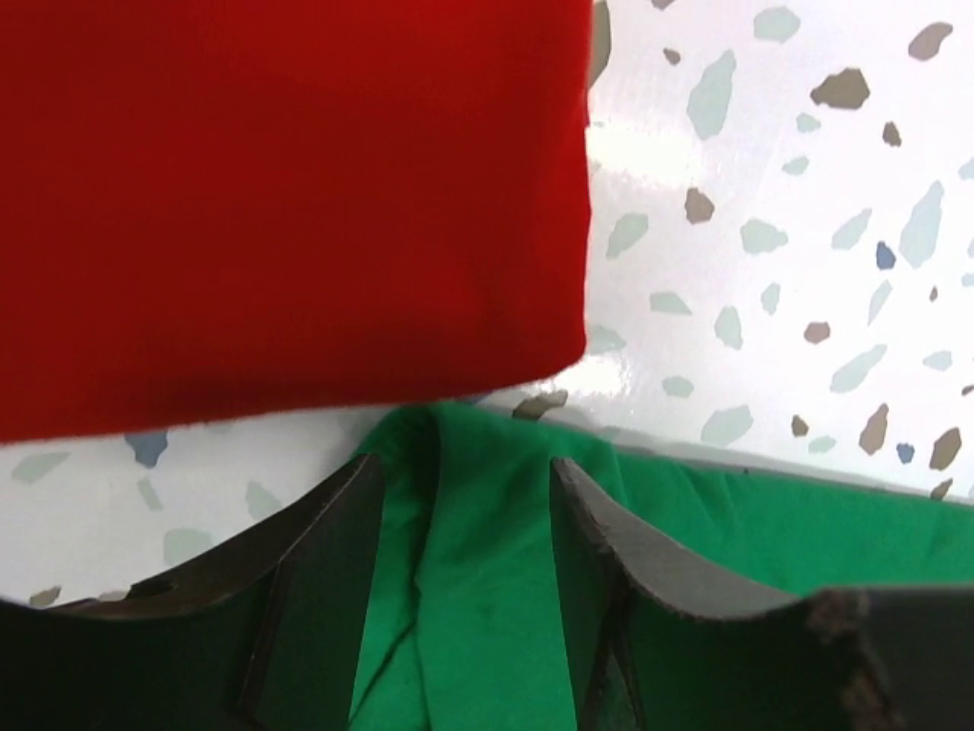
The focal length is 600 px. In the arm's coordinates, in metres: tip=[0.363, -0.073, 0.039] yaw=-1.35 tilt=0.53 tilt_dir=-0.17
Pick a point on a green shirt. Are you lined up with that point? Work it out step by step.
Green shirt: pixel (487, 609)
Where the gripper would land: (450, 431)
Error right in the image ≈ 0.011 m
Error up in the image ≈ -0.065 m
Image right, in the arm's axes = (cos(yaw), sin(yaw)) = (cos(-1.35), sin(-1.35)) = (0.219, -0.976)
Image up, in the arm's axes = (-sin(yaw), cos(yaw)) = (0.976, 0.219)
Move = error right × image right + error up × image up = 0.011 × (0.219, -0.976) + (-0.065) × (0.976, 0.219) = (-0.061, -0.025) m
Goal = tip + move = (0.363, -0.073) + (-0.061, -0.025) = (0.302, -0.098) m
Length of the move = √((-0.061)² + (-0.025)²) = 0.066 m
Lined up (within 0.02 m)? 0.066 ≥ 0.02, so no
